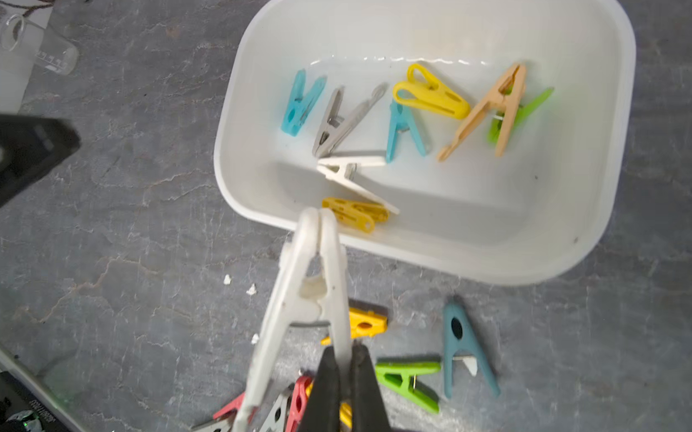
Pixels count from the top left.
[request] please estimate depth for the spot at (633, 248)
[cm]
[reply] approximately 18.3 centimetres
[request] please estimate depth for the spot at (157, 233)
[cm]
[reply] approximately 30.7 centimetres
[request] please estimate depth for the spot at (176, 171)
[cm]
[reply] approximately 30.7 centimetres
[request] please estimate depth for the spot at (268, 186)
[cm]
[reply] approximately 25.0 centimetres
[request] please estimate depth for the spot at (76, 324)
[cm]
[reply] approximately 33.3 centimetres
[request] please estimate depth for the spot at (85, 59)
[cm]
[reply] approximately 38.0 centimetres
